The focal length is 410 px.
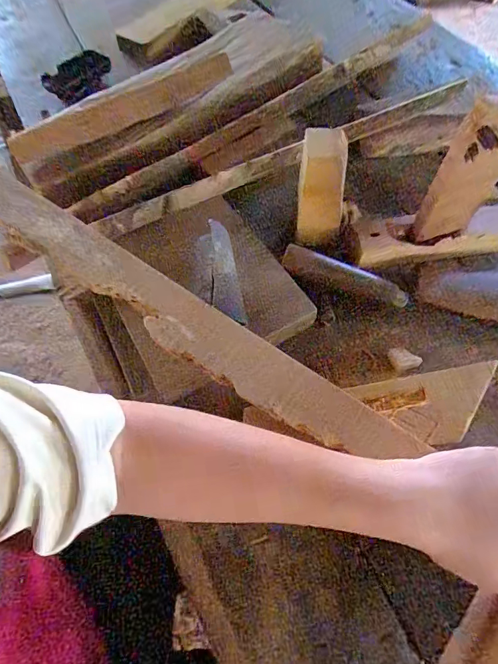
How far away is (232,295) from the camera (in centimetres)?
39.1

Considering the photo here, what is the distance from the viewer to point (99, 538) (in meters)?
0.36

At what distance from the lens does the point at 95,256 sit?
383 mm

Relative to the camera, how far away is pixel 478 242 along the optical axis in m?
0.47

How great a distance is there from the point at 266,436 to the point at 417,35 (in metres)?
0.73

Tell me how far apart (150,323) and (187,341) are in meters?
0.04

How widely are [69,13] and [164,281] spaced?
767mm

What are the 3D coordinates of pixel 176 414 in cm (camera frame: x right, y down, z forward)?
(-4.9, 5.6, 27.7)

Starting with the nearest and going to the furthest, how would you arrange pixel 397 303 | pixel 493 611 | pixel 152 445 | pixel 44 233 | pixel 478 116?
1. pixel 152 445
2. pixel 493 611
3. pixel 478 116
4. pixel 44 233
5. pixel 397 303

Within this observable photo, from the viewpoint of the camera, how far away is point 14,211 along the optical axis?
0.40 meters

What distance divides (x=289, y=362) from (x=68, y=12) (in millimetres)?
886

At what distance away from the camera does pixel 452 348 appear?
0.42 m

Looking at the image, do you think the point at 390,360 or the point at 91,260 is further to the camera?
the point at 390,360

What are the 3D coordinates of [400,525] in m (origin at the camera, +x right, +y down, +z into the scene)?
(0.098, 0.125, 0.263)

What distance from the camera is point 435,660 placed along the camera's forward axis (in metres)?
0.30

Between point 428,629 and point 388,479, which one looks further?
point 428,629

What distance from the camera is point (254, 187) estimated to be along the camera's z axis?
47.8 cm

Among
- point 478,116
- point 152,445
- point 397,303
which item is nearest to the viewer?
point 152,445

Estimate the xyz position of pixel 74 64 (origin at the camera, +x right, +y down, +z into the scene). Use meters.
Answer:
(-0.273, -0.420, 0.640)

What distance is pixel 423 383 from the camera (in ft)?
1.17

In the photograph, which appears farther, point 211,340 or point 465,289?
point 465,289

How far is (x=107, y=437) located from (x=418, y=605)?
274mm

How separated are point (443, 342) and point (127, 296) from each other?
323 mm
